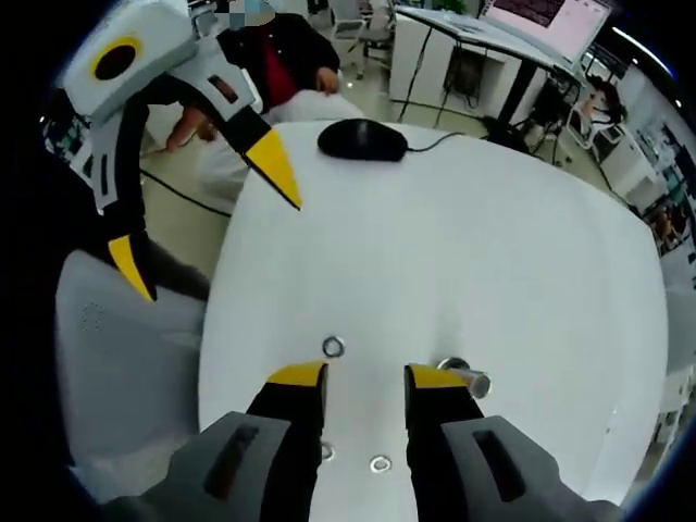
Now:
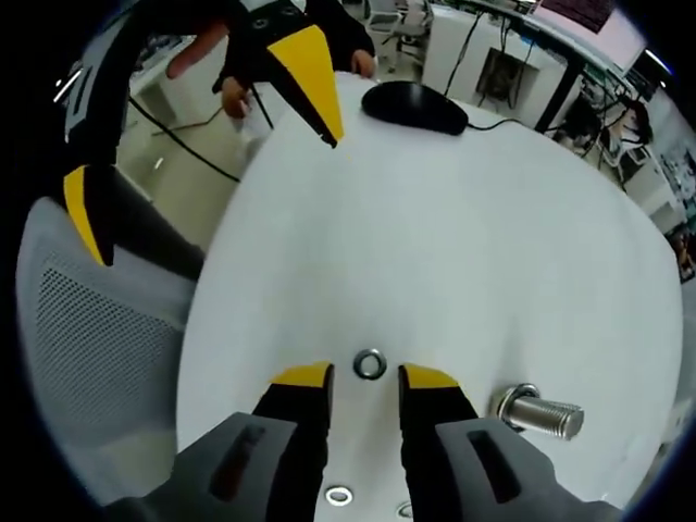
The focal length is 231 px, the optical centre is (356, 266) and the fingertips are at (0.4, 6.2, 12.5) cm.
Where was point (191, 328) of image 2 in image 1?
[207, 339]
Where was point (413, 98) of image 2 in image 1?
[360, 135]
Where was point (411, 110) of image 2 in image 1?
[359, 147]
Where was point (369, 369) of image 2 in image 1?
[332, 349]
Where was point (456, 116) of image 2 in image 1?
[397, 144]
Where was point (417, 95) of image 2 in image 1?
[363, 132]
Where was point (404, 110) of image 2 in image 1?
[353, 147]
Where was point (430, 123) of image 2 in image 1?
[375, 155]
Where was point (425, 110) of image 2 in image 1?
[371, 144]
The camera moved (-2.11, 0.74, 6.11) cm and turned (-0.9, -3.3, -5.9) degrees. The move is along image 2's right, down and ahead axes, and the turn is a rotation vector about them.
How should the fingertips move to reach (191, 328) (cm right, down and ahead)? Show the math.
Same point in image 1: (207, 339)
Lens distortion: too large to triangulate
Depth ≈ 13.6 cm
Right of the camera ≈ -12.3 cm
Down from the camera ≈ 4.7 cm
From the fingertips = (right, down, depth) − fingertips = (-12.3, 4.7, 13.6) − (0.4, 6.2, 12.5) = (-12.7, -1.5, 1.1) cm
Would the fingertips close on that exact spot? no
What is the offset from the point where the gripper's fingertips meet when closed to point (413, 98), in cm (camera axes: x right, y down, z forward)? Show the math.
Same point in image 1: (360, 135)
Lens distortion: too large to triangulate
Depth ≈ 17.5 cm
Right of the camera ≈ 5.5 cm
Down from the camera ≈ -16.3 cm
From the fingertips = (right, down, depth) − fingertips = (5.5, -16.3, 17.5) − (0.4, 6.2, 12.5) = (5.1, -22.5, 5.0) cm
Would the fingertips close on that exact spot? no
